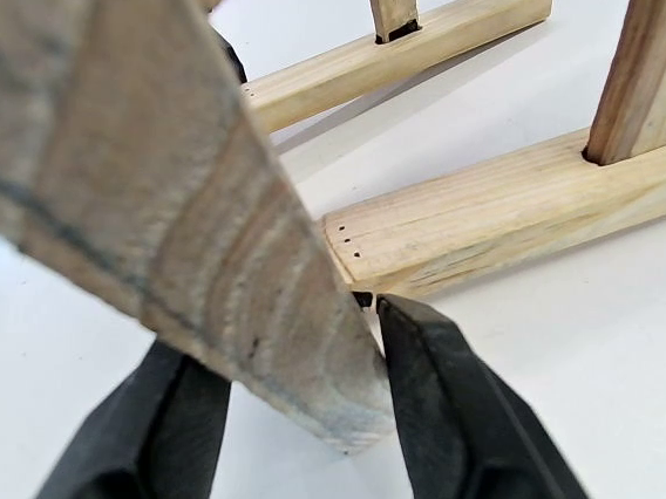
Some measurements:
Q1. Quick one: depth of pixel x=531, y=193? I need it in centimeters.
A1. 12.2 cm

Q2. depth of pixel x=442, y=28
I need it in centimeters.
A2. 23.6 cm

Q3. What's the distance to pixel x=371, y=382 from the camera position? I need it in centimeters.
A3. 8.8 cm

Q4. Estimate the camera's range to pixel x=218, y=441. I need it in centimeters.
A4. 7.2 cm

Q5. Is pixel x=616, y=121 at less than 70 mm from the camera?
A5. no

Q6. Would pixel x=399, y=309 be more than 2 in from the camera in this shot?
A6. yes

